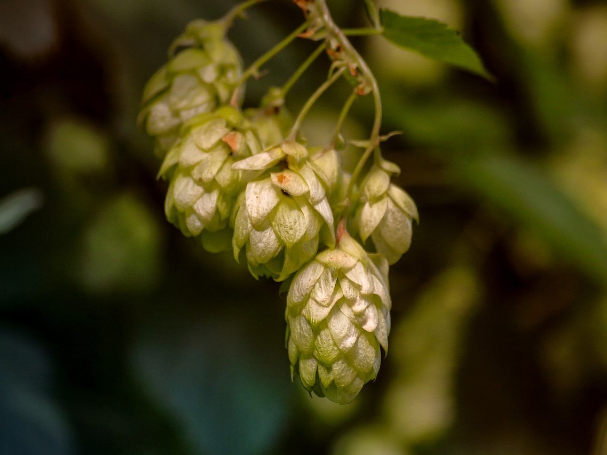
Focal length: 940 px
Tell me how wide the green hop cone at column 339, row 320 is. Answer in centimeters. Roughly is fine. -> 2
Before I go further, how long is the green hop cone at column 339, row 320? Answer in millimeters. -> 33
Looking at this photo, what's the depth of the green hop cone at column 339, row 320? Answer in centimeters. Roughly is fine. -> 19
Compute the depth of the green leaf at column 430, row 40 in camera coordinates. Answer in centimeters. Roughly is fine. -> 21
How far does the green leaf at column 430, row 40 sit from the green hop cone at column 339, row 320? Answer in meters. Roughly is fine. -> 0.07
